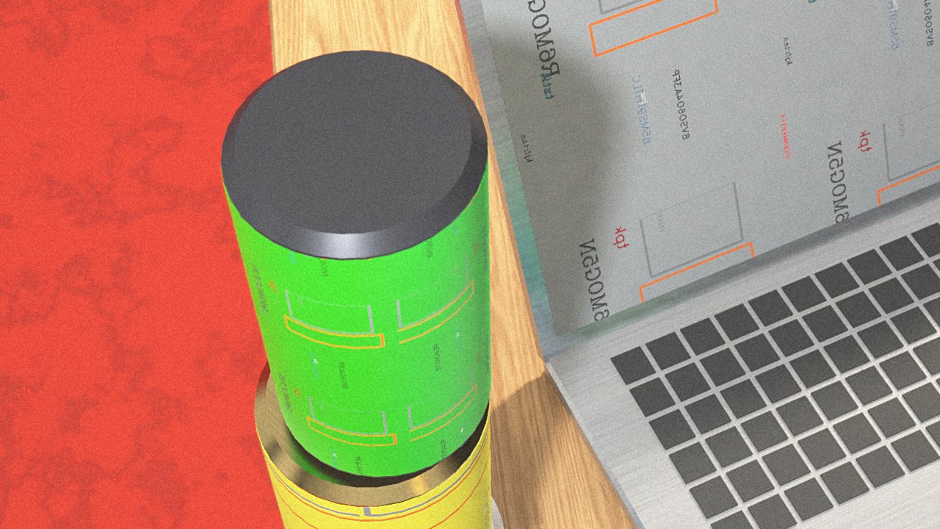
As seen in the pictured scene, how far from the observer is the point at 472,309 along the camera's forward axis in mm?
393

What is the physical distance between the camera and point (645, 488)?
0.668 m

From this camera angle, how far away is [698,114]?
26.96 inches

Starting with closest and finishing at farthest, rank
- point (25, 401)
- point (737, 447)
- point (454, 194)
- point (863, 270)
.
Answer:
point (454, 194) < point (737, 447) < point (863, 270) < point (25, 401)

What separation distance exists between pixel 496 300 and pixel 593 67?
0.143 meters

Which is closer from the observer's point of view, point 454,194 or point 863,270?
point 454,194

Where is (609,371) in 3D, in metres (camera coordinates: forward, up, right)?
(0.703, -0.051, 0.066)

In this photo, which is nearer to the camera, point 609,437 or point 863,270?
point 609,437

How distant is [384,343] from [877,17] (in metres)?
0.411

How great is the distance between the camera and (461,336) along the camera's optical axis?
15.59 inches

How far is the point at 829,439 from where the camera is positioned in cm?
67.9

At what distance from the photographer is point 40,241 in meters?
1.651

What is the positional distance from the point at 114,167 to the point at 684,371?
1.143 metres

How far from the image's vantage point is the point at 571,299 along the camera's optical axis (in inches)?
27.50

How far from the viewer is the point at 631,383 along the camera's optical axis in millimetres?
699

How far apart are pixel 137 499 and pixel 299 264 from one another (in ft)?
3.860

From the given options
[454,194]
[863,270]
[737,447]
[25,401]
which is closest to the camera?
[454,194]

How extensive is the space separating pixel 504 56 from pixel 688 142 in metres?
0.106

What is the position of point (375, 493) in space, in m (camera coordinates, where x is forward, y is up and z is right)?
(0.442, -0.069, -0.028)

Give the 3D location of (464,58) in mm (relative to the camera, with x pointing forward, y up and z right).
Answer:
(836, 117, -3)

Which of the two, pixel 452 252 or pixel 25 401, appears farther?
pixel 25 401

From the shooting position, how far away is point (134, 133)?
173.8cm

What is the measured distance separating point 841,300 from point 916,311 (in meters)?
0.036
